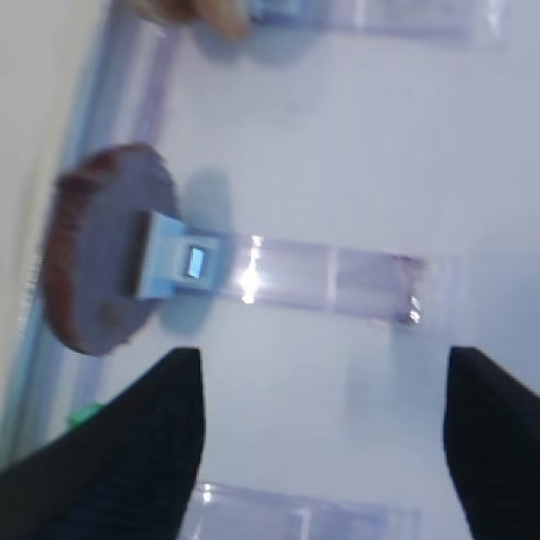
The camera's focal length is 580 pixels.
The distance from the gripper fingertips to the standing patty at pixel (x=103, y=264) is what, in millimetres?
130

